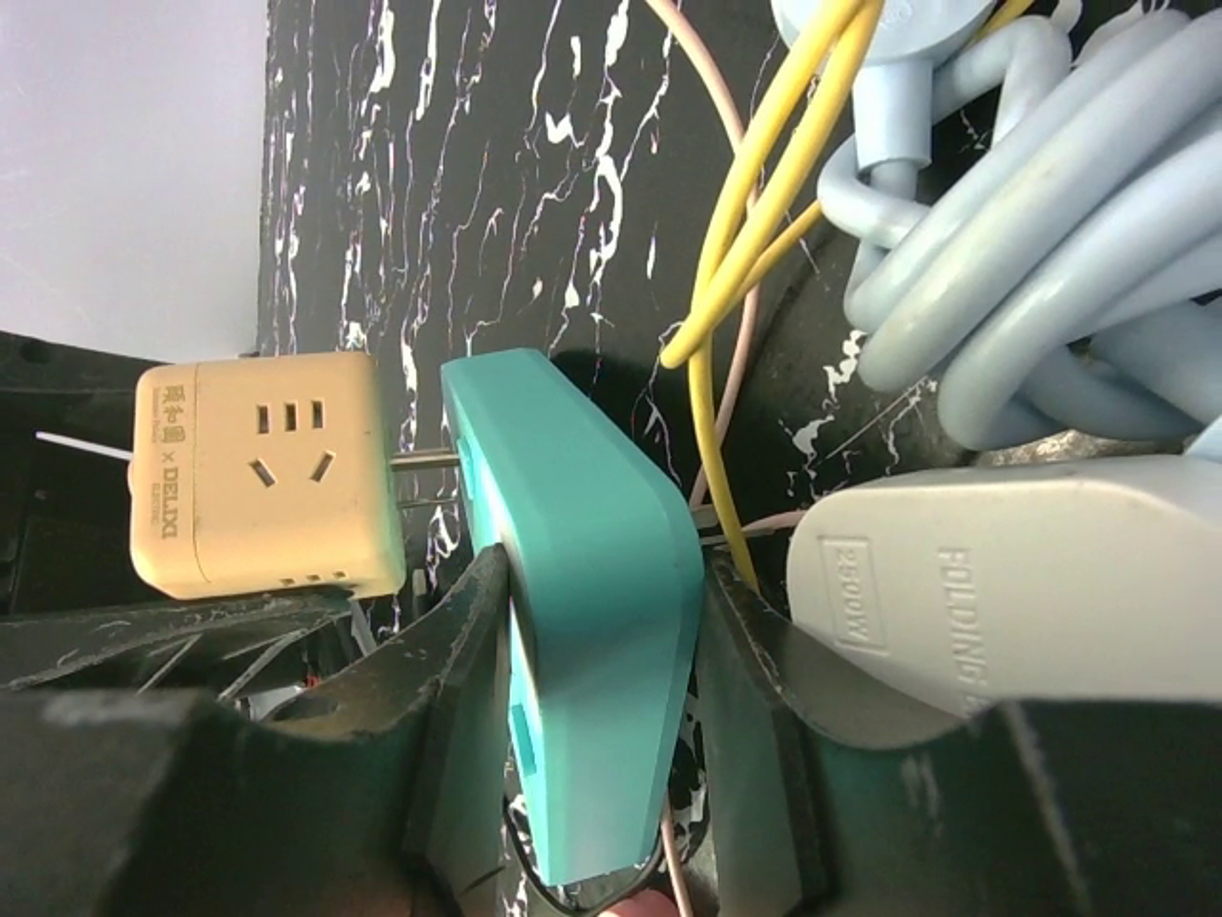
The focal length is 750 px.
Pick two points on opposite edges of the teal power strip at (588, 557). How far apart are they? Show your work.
Real span ~ 12.5 cm
Edge pixels: (550, 365), (647, 852)
Span in the image = sqrt((647 - 550)**2 + (852 - 365)**2) = 497 px
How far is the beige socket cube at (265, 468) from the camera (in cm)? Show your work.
Real span ~ 5.9 cm
Edge pixels: (263, 357), (269, 588)
Span in the image = sqrt((269 - 263)**2 + (588 - 357)**2) = 231 px
Depth = focal length * real span / span in the image = 750 * 5.9 / 231 = 19.2 cm
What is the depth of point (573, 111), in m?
0.21
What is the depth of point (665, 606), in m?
0.12
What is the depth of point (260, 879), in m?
0.04
